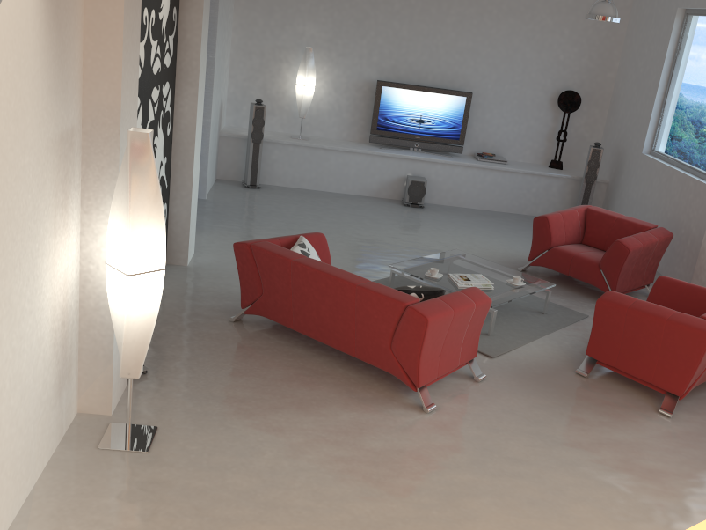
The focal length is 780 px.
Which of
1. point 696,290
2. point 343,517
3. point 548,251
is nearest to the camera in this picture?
point 343,517

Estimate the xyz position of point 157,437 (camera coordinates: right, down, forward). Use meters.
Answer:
(-1.14, 1.00, 4.56)

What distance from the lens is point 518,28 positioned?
431 inches

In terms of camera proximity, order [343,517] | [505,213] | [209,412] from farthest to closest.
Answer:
[505,213], [209,412], [343,517]

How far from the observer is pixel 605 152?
37.0 feet

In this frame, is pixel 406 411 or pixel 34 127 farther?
pixel 406 411

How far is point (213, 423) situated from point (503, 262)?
15.9 feet

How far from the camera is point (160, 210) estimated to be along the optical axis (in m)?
4.07

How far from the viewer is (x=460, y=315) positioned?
5336mm

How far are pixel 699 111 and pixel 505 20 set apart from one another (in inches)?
125

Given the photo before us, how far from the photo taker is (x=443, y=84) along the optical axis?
11.1 metres

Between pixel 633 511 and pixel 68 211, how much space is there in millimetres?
3534

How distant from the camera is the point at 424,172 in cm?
1093

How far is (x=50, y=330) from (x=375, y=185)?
7357 millimetres

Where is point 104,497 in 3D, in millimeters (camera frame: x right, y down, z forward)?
(-1261, 1180, 3973)

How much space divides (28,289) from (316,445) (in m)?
1.92

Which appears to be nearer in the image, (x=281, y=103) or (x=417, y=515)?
(x=417, y=515)

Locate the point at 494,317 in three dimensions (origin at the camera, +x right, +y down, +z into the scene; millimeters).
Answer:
(1204, 445, 6603)

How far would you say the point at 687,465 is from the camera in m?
5.00

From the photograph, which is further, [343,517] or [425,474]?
[425,474]

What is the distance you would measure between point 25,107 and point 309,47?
7660mm

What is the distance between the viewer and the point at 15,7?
3.10 metres

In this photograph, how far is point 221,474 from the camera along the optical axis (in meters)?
4.28
